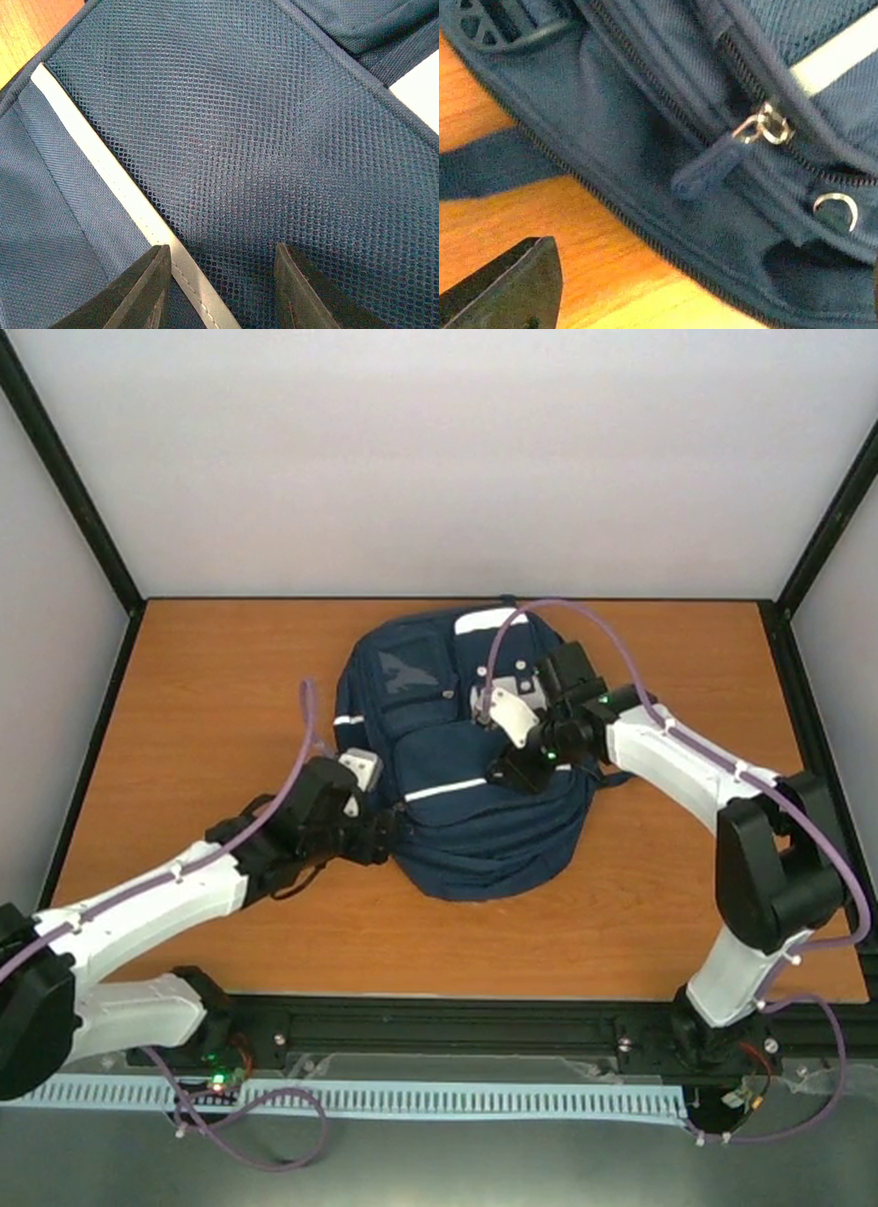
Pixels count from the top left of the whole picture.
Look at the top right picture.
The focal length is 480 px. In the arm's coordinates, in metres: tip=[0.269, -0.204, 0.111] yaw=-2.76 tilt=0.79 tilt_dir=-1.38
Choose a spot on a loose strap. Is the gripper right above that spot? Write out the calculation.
Loose strap: pixel (441, 168)
Spot straight below the gripper: (680, 267)
Gap right in the picture: about -0.089 m
Gap up in the picture: about 0.034 m
Picture right, in the arm's axes = (cos(yaw), sin(yaw)) = (cos(-2.76), sin(-2.76)) = (-0.928, -0.372)
Picture up, in the arm's axes = (-sin(yaw), cos(yaw)) = (0.372, -0.928)
Move = gap right * picture right + gap up * picture up = -0.089 * (-0.928, -0.372) + 0.034 * (0.372, -0.928) = (0.095, 0.002) m
Goal = tip + move = (0.269, -0.204) + (0.095, 0.002) = (0.364, -0.202) m
Length of the move = sqrt(0.095^2 + 0.002^2) = 0.095 m
Lined up (within 0.02 m)? 0.095 >= 0.02, so no
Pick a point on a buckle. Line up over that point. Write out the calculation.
Buckle: pixel (502, 11)
Spot straight below the gripper: (680, 267)
Gap right in the picture: about -0.068 m
Gap up in the picture: about 0.086 m
Picture right, in the arm's axes = (cos(yaw), sin(yaw)) = (cos(-2.76), sin(-2.76)) = (-0.928, -0.372)
Picture up, in the arm's axes = (-sin(yaw), cos(yaw)) = (0.372, -0.928)
Move = gap right * picture right + gap up * picture up = -0.068 * (-0.928, -0.372) + 0.086 * (0.372, -0.928) = (0.095, -0.055) m
Goal = tip + move = (0.269, -0.204) + (0.095, -0.055) = (0.364, -0.259) m
Length of the move = sqrt(0.095^2 + (-0.055)^2) = 0.110 m
Lined up before moving (within 0.02 m)? 0.110 >= 0.02, so no
